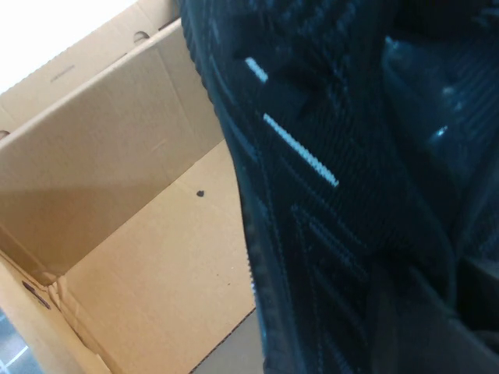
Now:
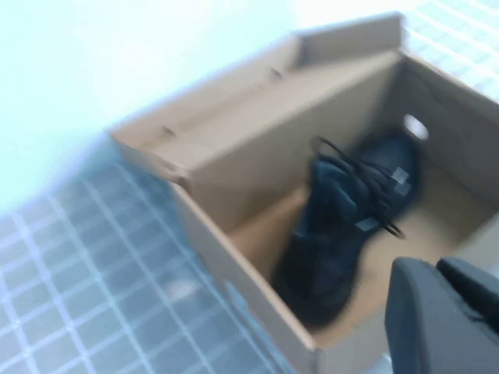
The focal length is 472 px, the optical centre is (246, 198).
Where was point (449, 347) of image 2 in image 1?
on the gripper
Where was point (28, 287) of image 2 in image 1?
out of view
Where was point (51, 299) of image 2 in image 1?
out of view
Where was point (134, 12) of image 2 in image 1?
out of view
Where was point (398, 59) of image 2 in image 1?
out of view
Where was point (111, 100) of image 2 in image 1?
out of view
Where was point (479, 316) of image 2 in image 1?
on the gripper
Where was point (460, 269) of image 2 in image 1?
on the gripper
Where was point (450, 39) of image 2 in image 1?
out of view
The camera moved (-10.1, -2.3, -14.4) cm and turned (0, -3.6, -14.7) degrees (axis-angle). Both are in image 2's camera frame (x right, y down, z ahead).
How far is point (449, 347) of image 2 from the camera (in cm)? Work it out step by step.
Same point in image 1: it moves with the camera, so can't triangulate
Estimated depth ≈ 7.0 cm
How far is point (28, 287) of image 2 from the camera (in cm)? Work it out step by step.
Same point in image 1: out of view, so can't triangulate
Estimated depth ≈ 55.0 cm
